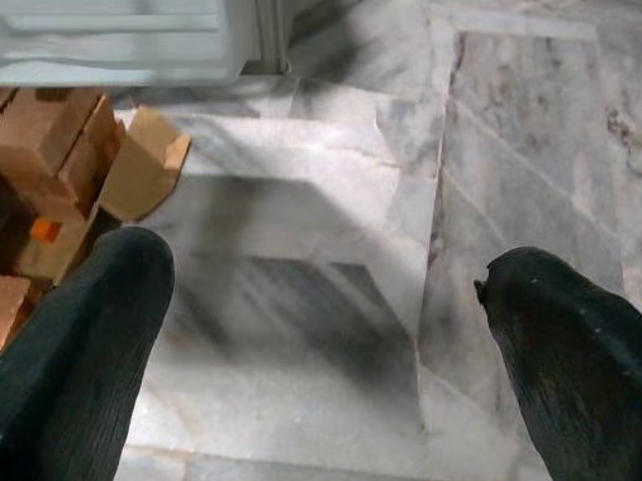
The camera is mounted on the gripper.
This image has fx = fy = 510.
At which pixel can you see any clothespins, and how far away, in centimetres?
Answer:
clothespins not found
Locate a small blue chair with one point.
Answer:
not in this picture
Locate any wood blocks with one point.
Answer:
39,137
